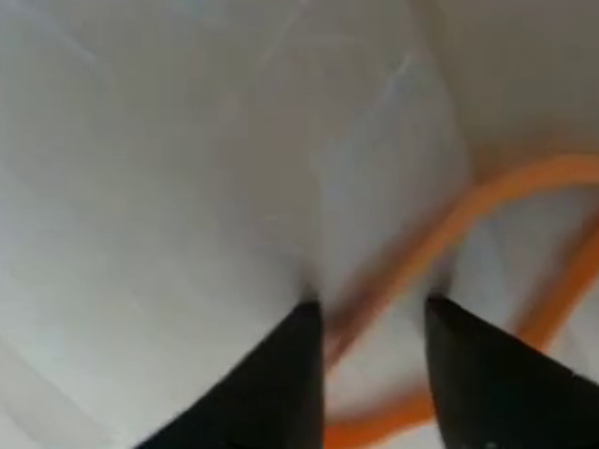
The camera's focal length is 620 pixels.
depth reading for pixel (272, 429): 0.062 m
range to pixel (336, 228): 0.089 m
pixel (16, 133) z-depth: 0.083 m
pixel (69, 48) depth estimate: 0.077 m
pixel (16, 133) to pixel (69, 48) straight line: 0.015 m
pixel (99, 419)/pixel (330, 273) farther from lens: pixel (99, 419)
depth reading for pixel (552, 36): 0.073 m
